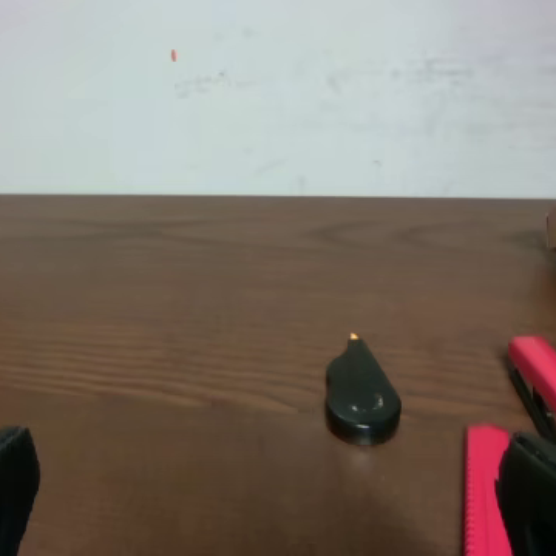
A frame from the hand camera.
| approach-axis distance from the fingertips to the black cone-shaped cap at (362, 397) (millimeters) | 176 |
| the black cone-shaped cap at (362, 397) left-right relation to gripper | right |
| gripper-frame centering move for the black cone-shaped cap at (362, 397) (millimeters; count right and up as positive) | 60, -131 |
